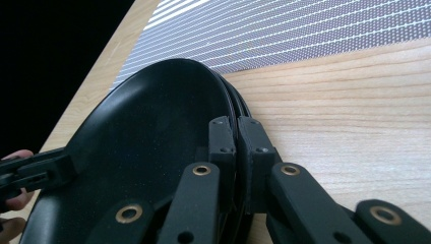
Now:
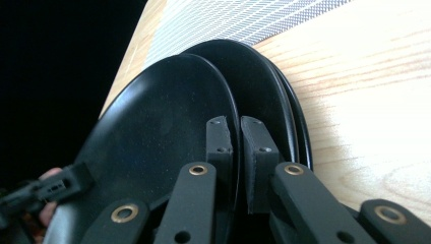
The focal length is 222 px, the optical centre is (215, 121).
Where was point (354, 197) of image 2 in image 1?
hidden
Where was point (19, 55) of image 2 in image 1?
out of view
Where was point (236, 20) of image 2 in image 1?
[219, 46]
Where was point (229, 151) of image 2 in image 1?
moved
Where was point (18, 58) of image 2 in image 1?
out of view
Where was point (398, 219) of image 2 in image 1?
on the gripper
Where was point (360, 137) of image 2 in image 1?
hidden
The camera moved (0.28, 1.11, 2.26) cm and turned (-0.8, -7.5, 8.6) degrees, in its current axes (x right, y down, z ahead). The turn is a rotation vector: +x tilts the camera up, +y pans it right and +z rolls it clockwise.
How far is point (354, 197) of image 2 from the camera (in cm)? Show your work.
Match in image 1: hidden, so can't triangulate
Depth ~ 9.5 cm
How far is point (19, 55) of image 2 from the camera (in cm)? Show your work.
Match in image 1: out of view, so can't triangulate
Depth ~ 79.8 cm
